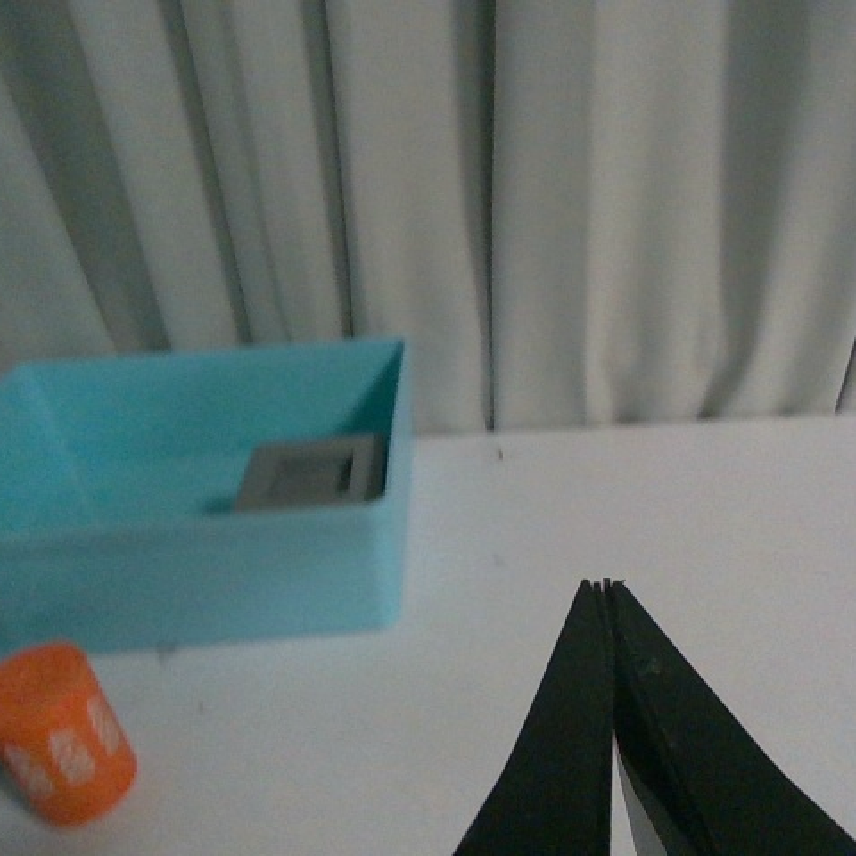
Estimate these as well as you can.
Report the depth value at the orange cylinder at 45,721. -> 31.6 cm
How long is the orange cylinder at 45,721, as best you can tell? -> 9.3 cm
